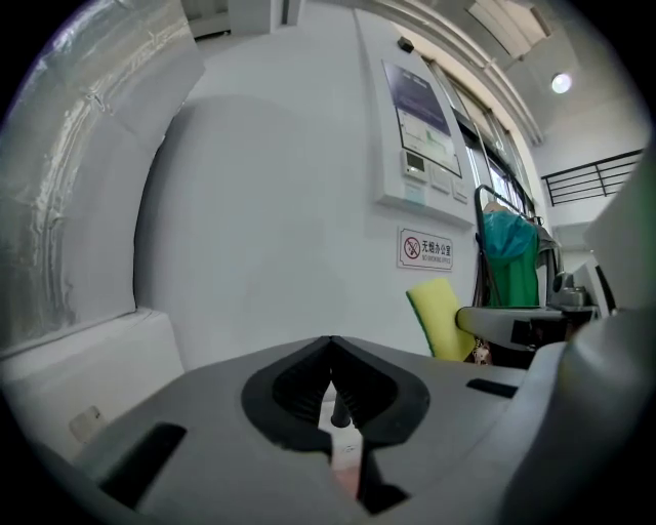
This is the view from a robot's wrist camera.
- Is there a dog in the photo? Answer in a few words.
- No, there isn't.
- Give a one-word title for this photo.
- Office
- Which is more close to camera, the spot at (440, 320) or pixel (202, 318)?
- The spot at (440, 320).
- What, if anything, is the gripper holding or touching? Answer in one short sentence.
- The gripper doesn't appear to be holding anything.
